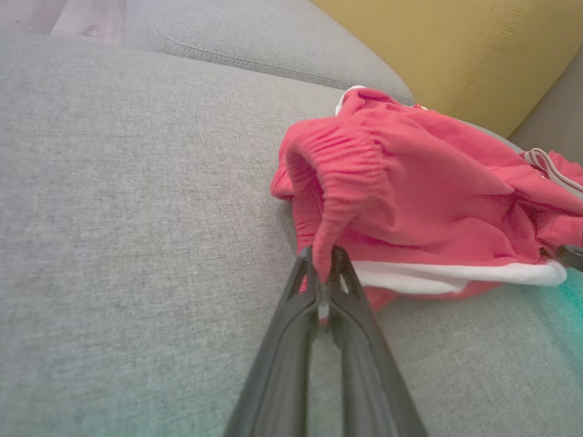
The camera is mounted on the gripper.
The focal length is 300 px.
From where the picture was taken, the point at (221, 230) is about 13.9 centimeters away.
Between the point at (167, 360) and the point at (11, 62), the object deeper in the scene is the point at (11, 62).
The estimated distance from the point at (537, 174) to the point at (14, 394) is 27.3 centimeters.
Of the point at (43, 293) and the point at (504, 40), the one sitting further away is the point at (504, 40).
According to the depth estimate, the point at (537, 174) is 18.2 centimeters from the camera.
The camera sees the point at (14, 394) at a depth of 8.2 centimeters.
